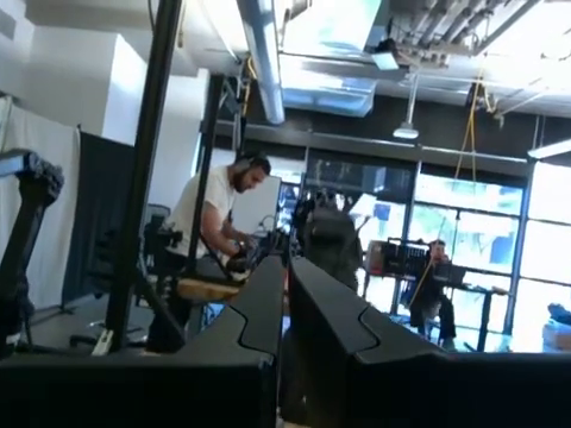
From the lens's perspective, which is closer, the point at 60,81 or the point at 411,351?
the point at 411,351

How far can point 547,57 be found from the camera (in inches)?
116.96

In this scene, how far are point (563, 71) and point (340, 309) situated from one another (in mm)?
3831

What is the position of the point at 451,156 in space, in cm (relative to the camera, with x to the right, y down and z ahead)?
(150.8, -52.9, 367.0)

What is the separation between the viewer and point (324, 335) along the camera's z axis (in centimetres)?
7.2

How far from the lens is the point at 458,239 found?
3530 mm

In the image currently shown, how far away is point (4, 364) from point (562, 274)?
412.9 cm

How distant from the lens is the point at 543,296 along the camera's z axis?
11.185 ft

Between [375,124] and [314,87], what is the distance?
673 millimetres

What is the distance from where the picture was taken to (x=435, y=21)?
2661 mm

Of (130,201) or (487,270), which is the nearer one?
(130,201)

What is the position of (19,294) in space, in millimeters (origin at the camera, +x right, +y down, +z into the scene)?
(-513, 155, 707)

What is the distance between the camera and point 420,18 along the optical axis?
2.641 metres

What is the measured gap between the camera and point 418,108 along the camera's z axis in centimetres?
374.8

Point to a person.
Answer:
(224,226)

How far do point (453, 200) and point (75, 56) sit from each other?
364.6 cm

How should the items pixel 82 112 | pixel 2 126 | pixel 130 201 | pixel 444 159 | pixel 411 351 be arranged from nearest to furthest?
pixel 411 351, pixel 130 201, pixel 2 126, pixel 82 112, pixel 444 159

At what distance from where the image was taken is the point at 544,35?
277.1 centimetres
